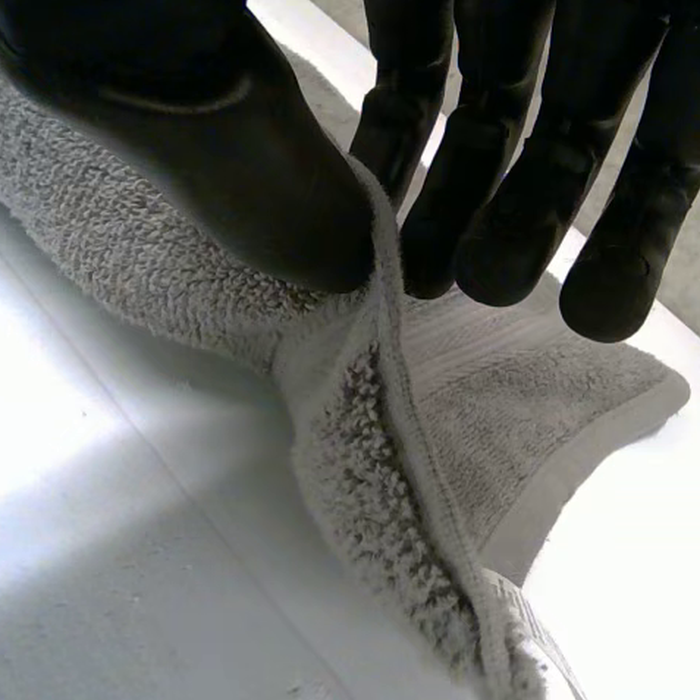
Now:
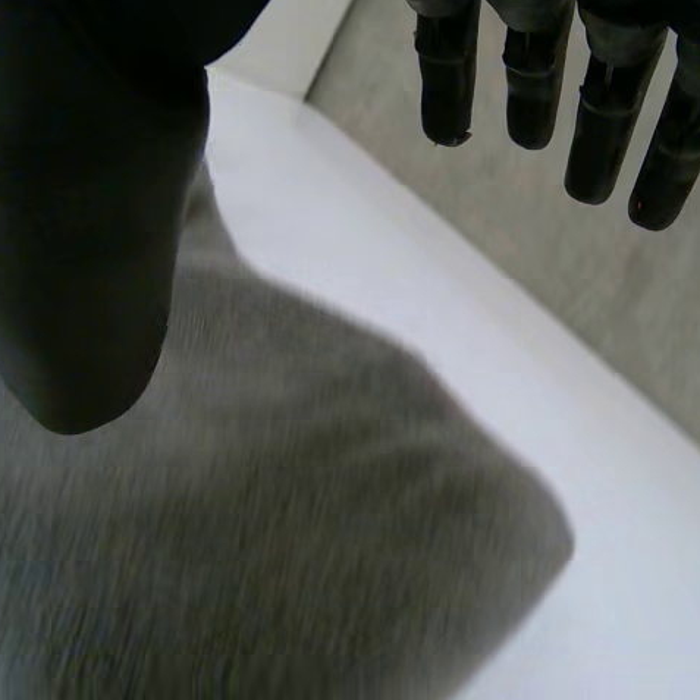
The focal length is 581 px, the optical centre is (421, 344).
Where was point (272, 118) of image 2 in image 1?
out of view
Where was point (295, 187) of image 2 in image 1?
out of view
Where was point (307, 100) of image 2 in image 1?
out of view
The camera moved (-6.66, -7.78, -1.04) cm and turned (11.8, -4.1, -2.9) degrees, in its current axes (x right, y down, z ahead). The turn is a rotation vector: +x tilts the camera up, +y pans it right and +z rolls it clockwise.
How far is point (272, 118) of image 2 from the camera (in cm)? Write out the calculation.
Same point in image 1: out of view, so can't triangulate
Estimated depth ≈ 71.6 cm
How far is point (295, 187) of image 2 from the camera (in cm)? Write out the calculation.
Same point in image 1: out of view, so can't triangulate
Estimated depth ≈ 55.1 cm
